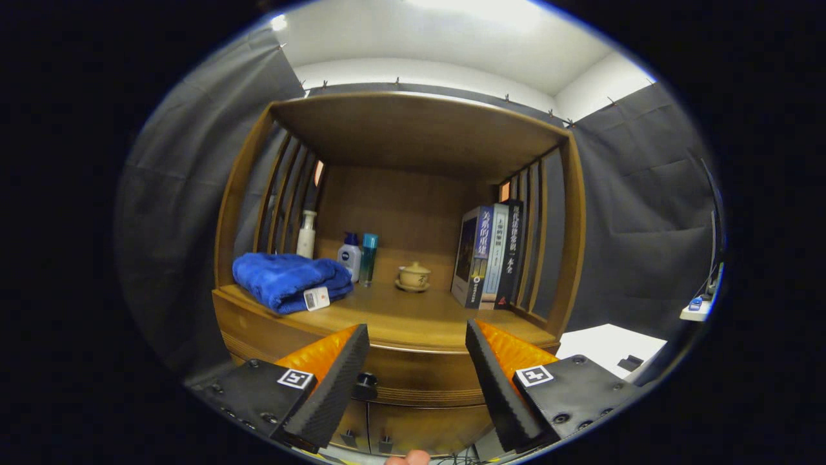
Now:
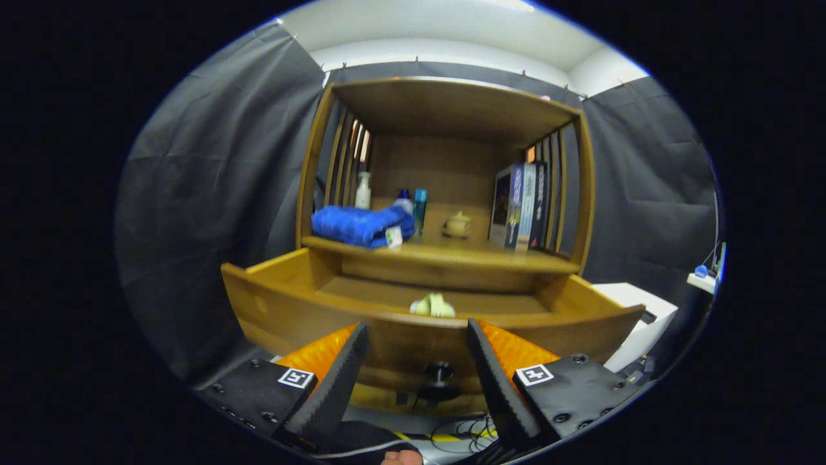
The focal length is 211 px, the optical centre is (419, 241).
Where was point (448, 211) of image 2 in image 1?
[404, 259]
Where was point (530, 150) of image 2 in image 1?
[505, 185]
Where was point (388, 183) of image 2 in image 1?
[337, 225]
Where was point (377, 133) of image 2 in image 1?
[331, 163]
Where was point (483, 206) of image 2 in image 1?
[446, 254]
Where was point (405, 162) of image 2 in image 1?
[359, 199]
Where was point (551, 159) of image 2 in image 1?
[529, 196]
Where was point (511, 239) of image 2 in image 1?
[473, 298]
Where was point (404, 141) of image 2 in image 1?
[360, 174]
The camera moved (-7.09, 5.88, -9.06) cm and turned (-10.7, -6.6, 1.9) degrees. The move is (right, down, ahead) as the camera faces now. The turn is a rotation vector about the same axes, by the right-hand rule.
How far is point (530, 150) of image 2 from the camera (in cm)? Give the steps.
In image 1: (505, 185)
Lens distortion: too large to triangulate
Depth ≈ 58.1 cm
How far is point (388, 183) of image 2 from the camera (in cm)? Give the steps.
In image 1: (337, 225)
Lens distortion: too large to triangulate
Depth ≈ 69.6 cm
